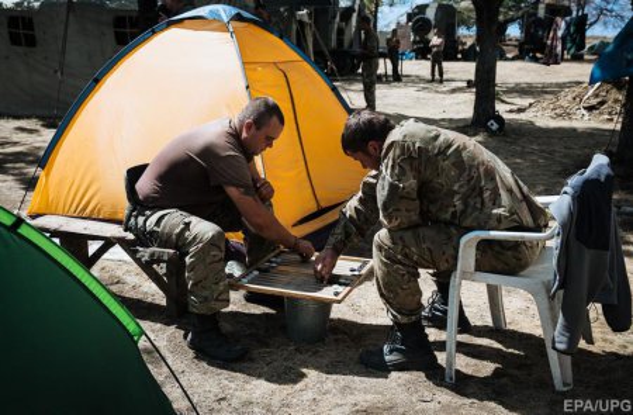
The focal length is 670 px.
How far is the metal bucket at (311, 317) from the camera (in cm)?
377.9
